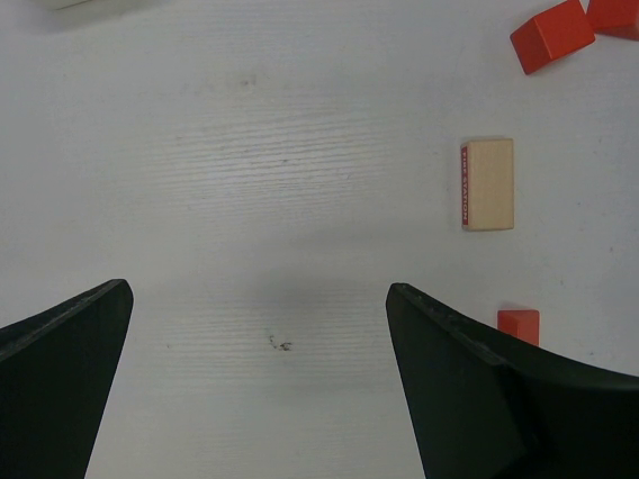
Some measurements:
How wide is the pale tan block at column 487, row 160 from the gripper's point of view? Use a full sentence.
The physical width of the pale tan block at column 487, row 160 comes out to 31 mm.
Length of the pale tan block at column 487, row 160 (longest side)? Use a full sentence.
Taking its longest dimension, the pale tan block at column 487, row 160 measures about 58 mm.
Find the depth of the lettered red cube at column 560, row 30. Use a full sentence.
From the viewpoint of this photo, the lettered red cube at column 560, row 30 is 259 mm away.
